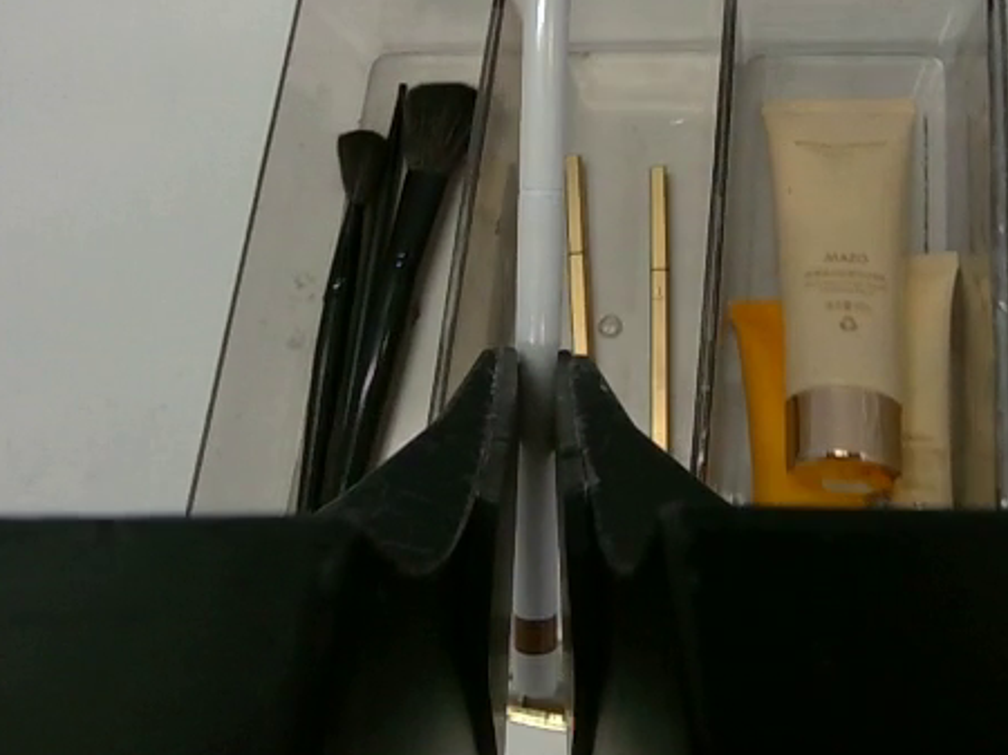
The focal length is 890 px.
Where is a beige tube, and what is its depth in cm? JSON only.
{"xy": [841, 151], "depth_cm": 30.9}
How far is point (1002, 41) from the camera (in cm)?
26.4
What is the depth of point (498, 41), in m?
0.303
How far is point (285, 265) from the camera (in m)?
0.325
